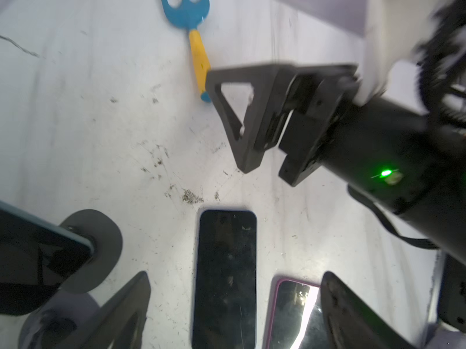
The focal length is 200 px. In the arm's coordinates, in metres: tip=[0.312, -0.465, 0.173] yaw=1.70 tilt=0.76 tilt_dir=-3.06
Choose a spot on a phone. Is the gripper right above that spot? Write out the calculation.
Phone: at (226, 272)
Where the gripper would land: (232, 253)
Offset right in the image ≈ -0.008 m
Offset up in the image ≈ -0.020 m
Image right, in the arm's axes = (cos(yaw), sin(yaw)) = (cos(1.70), sin(1.70)) = (-0.129, 0.992)
Image up, in the arm's axes = (-sin(yaw), cos(yaw)) = (-0.992, -0.129)
Move = offset right × image right + offset up × image up = -0.008 × (-0.129, 0.992) + (-0.020) × (-0.992, -0.129) = (0.021, -0.005) m
Target = tip + move = (0.312, -0.465) + (0.021, -0.005) = (0.333, -0.470) m
Length of the move = √(0.021² + (-0.005)²) = 0.022 m
Lined up (within 0.02 m)? 0.022 ≥ 0.02, so no
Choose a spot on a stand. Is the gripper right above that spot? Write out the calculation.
Stand: at (105, 241)
Where the gripper would land: (232, 253)
Offset right in the image ≈ -0.153 m
Offset up in the image ≈ 0.013 m
Image right, in the arm's axes = (cos(yaw), sin(yaw)) = (cos(1.70), sin(1.70)) = (-0.129, 0.992)
Image up, in the arm's axes = (-sin(yaw), cos(yaw)) = (-0.992, -0.129)
Move = offset right × image right + offset up × image up = -0.153 × (-0.129, 0.992) + 0.013 × (-0.992, -0.129) = (0.007, -0.153) m
Target = tip + move = (0.312, -0.465) + (0.007, -0.153) = (0.319, -0.618) m
Length of the move = √(0.007² + (-0.153)²) = 0.153 m
Lined up (within 0.02 m)? 0.153 ≥ 0.02, so no
